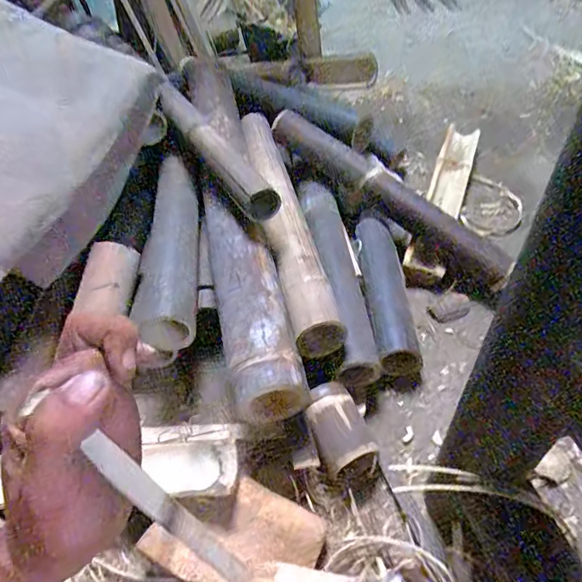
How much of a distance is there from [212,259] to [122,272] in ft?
0.43

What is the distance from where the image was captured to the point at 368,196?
80.0cm

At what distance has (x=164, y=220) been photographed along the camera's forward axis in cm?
75.6

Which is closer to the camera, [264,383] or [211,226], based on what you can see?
[264,383]

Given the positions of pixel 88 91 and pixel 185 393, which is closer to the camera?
pixel 185 393

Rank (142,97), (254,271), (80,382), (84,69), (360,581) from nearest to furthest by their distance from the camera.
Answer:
(80,382)
(360,581)
(254,271)
(84,69)
(142,97)

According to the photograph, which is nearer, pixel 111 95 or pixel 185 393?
pixel 185 393

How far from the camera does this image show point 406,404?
61.3cm

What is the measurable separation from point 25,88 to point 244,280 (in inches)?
18.01

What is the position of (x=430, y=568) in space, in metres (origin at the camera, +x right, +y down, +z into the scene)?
(0.139, 0.277, 0.465)

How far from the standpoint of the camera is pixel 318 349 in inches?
22.04

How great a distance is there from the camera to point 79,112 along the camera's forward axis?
757mm

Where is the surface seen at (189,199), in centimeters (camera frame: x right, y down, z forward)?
(-15.9, -14.3, 73.1)

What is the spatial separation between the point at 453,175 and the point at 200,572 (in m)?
0.79

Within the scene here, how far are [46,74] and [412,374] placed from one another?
666 mm

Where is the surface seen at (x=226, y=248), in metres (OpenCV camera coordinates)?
(-0.089, -0.059, 0.647)

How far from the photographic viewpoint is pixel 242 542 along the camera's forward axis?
0.48 meters

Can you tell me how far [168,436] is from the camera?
0.60m

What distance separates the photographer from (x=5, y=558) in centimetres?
26.6

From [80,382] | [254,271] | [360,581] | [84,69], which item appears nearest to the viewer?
[80,382]

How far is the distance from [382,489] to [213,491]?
7.91 inches

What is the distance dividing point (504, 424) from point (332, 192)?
1.741 feet

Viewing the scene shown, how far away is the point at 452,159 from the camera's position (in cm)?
93.7
